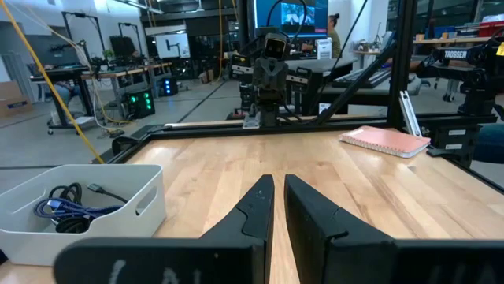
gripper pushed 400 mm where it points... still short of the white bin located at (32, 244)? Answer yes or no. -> No.
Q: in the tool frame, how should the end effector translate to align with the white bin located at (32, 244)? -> 274 mm left and 159 mm down.
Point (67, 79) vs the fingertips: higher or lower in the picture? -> Higher.
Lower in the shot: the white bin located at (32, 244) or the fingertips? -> The white bin located at (32, 244).
